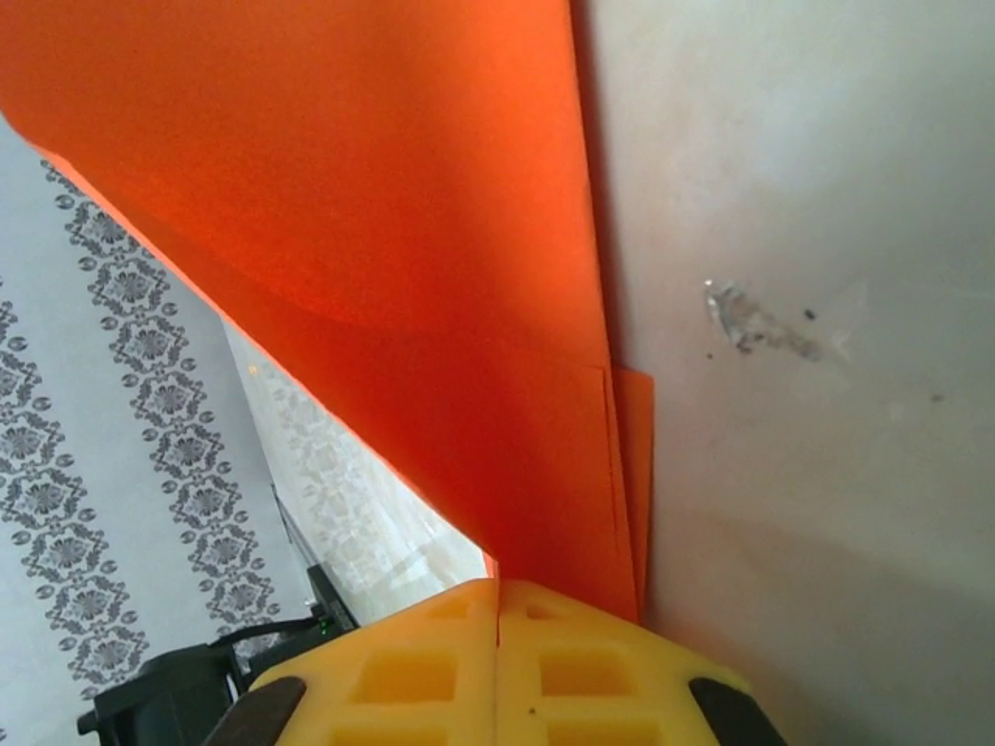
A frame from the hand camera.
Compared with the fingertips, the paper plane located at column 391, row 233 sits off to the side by 1.5 cm left.
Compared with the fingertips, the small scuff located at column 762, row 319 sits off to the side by 2.3 cm right.
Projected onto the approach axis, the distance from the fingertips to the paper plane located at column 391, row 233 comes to 1.3 cm.
